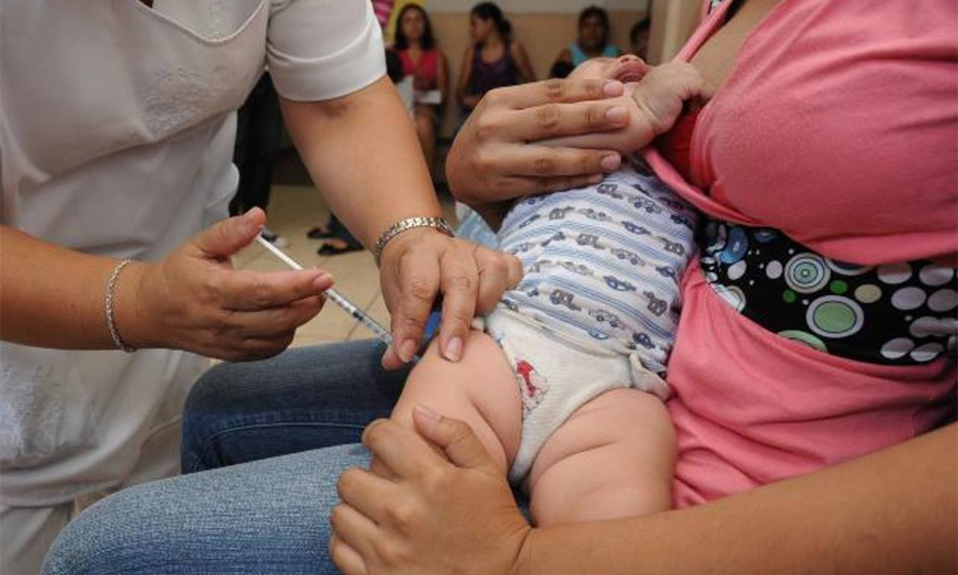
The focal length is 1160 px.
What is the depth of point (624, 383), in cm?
81.6
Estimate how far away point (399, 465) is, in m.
0.733
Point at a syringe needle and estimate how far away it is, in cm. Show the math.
Position in the image: (335, 296)
Edges: (257, 236), (392, 341)
Span in the image = sqrt((392 - 257)^2 + (341 - 236)^2) = 171 px
Physical span: about 14.3 cm
Depth = focal length * physical span / span in the image = 1160 * 14.3 / 171 = 97.0 cm
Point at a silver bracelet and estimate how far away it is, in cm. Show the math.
Position in the image: (110, 308)
Edges: (117, 264), (117, 348)
Span in the image = 348 - 264 = 84 px
Physical span: about 6.4 cm
Depth = focal length * physical span / span in the image = 1160 * 6.4 / 84 = 88.4 cm
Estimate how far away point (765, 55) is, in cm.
78.0
